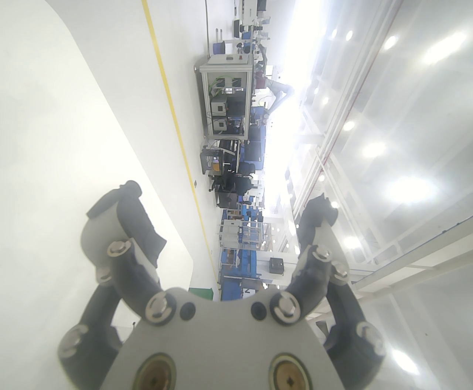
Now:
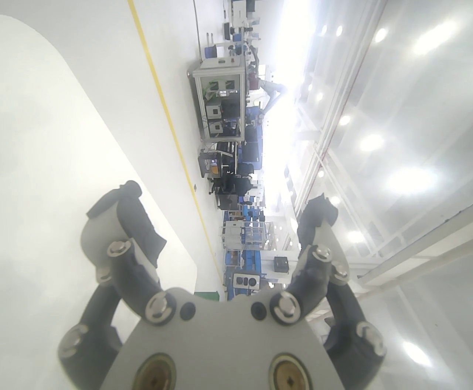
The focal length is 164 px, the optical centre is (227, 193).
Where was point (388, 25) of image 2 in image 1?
[399, 33]
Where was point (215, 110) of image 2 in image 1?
[220, 107]
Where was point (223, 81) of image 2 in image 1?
[229, 78]
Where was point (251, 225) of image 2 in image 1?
[249, 225]
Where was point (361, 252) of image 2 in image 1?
[357, 258]
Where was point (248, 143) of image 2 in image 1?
[251, 142]
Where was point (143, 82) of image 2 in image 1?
[150, 74]
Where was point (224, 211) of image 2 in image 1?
[222, 209]
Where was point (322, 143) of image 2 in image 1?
[324, 148]
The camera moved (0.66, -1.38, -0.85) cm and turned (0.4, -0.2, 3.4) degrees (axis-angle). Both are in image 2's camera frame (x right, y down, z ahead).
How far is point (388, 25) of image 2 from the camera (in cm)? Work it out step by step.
In image 1: (399, 33)
Lens distortion: small
With the camera's turn undone = (399, 33) rotated by (-0.4, 0.2, -3.4) degrees = (389, 25)
Shift in x = 389 - 388 = 1 px, too small to triangulate
Depth by eye ~ 526.6 cm
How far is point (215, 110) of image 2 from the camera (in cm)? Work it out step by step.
In image 1: (220, 107)
Lens distortion: small
With the camera's turn undone = (220, 107) rotated by (-0.4, 0.2, -3.4) degrees = (216, 109)
Shift in x = 216 - 215 = 1 px, too small to triangulate
Depth by eye ~ 297.7 cm
